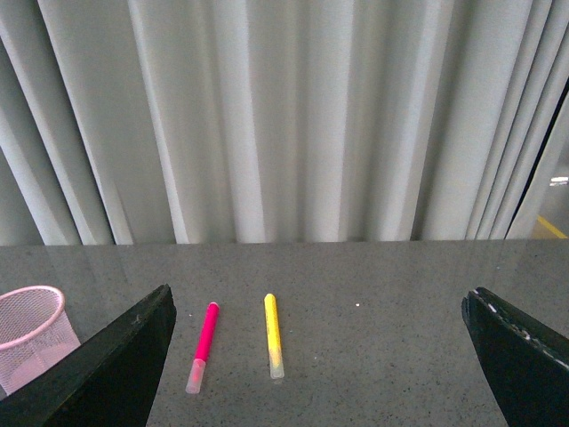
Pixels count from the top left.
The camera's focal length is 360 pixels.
Q: I want to touch the pink pen. How should I move, in my own frame, in m?
A: 0.110 left, 0.289 down, 0.195 forward
